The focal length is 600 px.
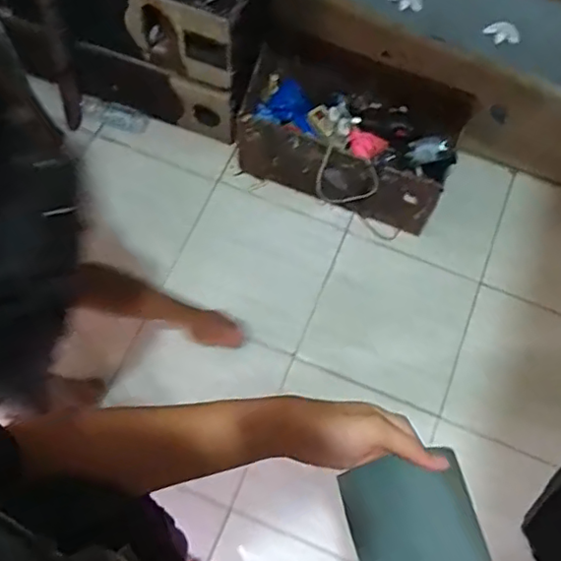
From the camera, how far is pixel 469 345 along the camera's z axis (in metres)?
1.623

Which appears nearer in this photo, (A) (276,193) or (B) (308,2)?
(B) (308,2)

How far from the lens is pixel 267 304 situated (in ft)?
5.499

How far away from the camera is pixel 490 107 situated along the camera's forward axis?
1583mm

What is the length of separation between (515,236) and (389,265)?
1.280ft

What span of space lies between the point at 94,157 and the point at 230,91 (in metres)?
0.548

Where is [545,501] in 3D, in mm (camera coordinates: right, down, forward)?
(655, 545, 1480)

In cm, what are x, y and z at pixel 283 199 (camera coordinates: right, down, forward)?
(1.0, -24.0, 177.1)

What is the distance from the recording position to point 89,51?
170.3 cm

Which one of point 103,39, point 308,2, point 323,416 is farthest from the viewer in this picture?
point 103,39

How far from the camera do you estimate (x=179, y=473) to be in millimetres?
487

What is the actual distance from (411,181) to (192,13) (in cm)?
68.7

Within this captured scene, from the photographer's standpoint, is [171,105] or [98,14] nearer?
[98,14]

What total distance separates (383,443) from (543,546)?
124.9cm

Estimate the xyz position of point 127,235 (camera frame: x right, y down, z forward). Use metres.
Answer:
(-0.465, -0.136, 1.823)

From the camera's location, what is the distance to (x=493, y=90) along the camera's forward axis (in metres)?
1.533

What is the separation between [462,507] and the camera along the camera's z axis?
53.4 cm

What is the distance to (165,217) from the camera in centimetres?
180.1

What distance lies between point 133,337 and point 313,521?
0.666 m

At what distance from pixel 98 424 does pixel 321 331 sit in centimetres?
119.8

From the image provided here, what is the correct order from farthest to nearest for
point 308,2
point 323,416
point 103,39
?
point 103,39 > point 308,2 > point 323,416

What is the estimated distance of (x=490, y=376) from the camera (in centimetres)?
158.9
